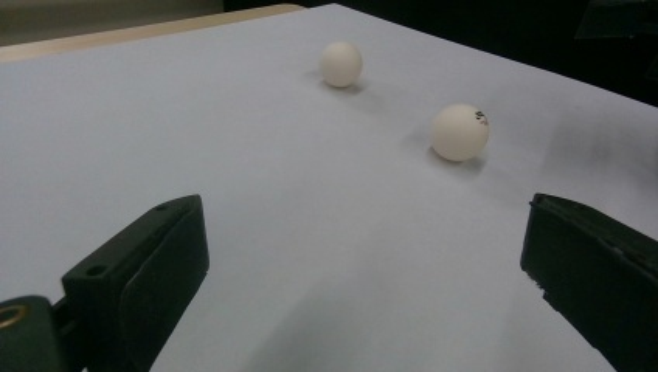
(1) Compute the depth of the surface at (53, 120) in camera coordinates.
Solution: 22.7 centimeters
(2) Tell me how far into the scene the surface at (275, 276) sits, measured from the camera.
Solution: 15.6 centimeters
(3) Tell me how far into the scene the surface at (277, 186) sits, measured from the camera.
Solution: 20.2 centimeters
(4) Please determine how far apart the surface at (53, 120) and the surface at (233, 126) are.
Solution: 11.9 centimeters
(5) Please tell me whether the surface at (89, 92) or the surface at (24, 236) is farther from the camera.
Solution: the surface at (89, 92)
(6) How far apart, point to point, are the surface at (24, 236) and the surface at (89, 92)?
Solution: 14.8 centimeters
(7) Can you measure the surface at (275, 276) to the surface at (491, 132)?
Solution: 22.5 centimeters
